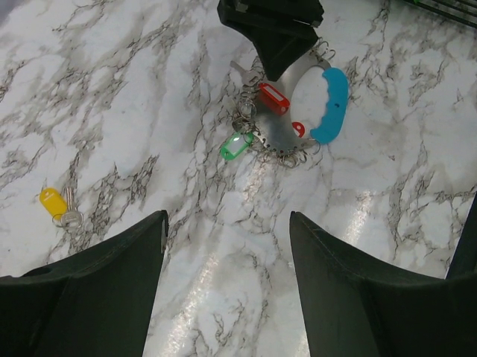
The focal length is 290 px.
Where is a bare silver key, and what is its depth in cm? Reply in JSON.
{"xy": [71, 219], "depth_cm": 35.9}
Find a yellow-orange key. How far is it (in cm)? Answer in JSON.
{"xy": [52, 200], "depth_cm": 36.6}
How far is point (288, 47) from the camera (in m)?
0.299
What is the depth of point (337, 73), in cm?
40.3
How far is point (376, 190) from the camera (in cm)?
36.3
